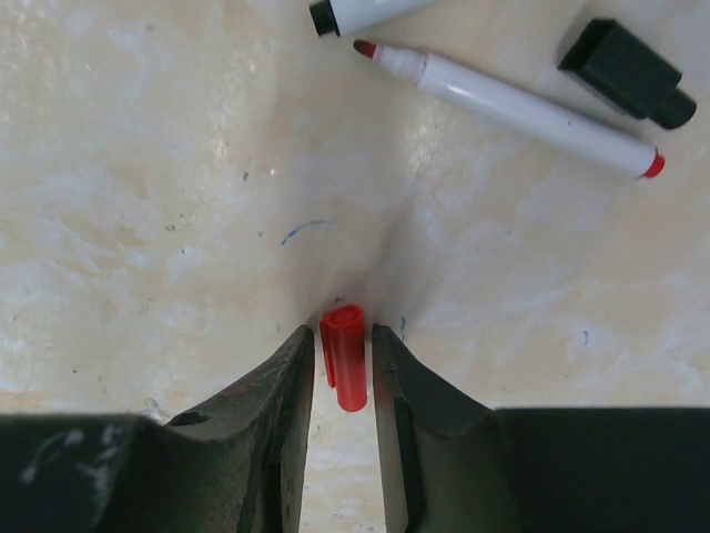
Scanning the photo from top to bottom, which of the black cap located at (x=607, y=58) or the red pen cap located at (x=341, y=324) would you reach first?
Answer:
the black cap
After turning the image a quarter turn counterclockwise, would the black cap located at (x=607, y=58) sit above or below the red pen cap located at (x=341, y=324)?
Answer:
above
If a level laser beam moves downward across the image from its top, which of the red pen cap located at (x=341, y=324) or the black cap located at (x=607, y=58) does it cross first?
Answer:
the black cap
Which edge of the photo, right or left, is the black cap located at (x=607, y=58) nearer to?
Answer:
right
